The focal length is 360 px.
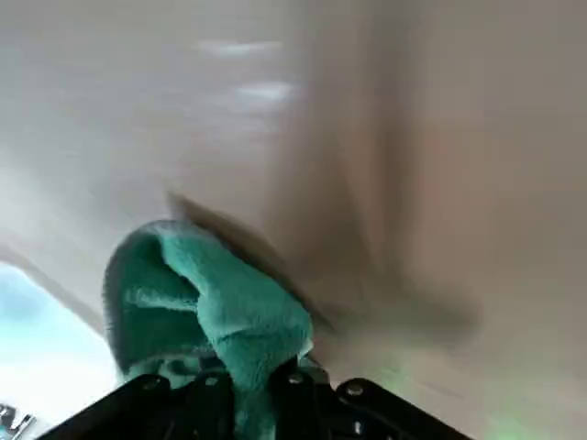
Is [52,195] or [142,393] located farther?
[52,195]

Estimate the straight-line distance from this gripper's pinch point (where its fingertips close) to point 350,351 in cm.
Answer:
3.4

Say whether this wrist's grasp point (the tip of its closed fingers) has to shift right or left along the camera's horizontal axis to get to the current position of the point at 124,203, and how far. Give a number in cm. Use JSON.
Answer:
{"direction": "left", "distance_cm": 6.5}

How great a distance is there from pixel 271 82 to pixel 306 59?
0.036ft

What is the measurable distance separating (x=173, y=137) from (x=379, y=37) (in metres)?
0.068

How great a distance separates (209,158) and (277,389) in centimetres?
7.3

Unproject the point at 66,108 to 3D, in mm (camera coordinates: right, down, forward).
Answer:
(-79, -39, 121)

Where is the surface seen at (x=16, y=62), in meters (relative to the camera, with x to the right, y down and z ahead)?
(-0.091, -0.052, 0.115)

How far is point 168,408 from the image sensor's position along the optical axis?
9.7 cm

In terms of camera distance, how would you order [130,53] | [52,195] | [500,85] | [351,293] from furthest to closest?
[52,195]
[351,293]
[130,53]
[500,85]

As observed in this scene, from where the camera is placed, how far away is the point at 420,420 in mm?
88

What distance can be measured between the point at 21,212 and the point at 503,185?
0.838 ft

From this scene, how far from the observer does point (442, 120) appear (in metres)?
0.070

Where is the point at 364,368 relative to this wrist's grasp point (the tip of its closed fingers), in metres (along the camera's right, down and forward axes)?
(0.041, 0.014, 0.009)

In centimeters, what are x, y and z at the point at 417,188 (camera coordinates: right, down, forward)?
(2.9, -0.8, 8.3)

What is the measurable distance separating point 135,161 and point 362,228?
0.084 meters

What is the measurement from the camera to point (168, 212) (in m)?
0.140

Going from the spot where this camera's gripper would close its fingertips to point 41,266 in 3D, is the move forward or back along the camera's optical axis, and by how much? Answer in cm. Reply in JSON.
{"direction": "forward", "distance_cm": 14.4}

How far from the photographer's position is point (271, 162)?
0.098 m

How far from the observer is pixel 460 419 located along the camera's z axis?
159 mm

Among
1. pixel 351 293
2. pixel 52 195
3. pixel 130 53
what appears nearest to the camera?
pixel 130 53

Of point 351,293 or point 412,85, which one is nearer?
point 412,85

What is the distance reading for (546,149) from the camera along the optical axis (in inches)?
2.57

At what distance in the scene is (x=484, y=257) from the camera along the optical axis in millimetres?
89

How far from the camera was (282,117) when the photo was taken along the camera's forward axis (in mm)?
86

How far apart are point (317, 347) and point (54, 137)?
0.145 m

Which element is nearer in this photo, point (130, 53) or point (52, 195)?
point (130, 53)
